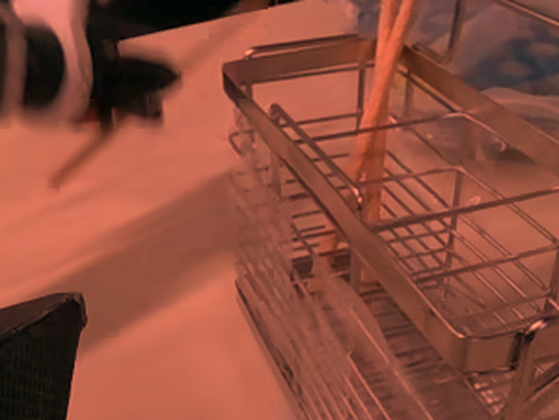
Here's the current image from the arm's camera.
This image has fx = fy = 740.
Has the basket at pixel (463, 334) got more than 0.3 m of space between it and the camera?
no
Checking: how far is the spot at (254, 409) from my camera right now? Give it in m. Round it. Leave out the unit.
0.34
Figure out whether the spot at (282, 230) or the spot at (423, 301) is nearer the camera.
spot at (423, 301)
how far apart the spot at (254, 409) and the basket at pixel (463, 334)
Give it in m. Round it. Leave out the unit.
0.19
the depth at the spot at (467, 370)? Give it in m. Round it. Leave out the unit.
0.18
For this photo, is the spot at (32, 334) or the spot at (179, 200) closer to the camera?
spot at (32, 334)
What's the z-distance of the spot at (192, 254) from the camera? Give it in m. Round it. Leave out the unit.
0.46
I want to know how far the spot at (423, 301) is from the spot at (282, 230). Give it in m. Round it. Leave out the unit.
0.13
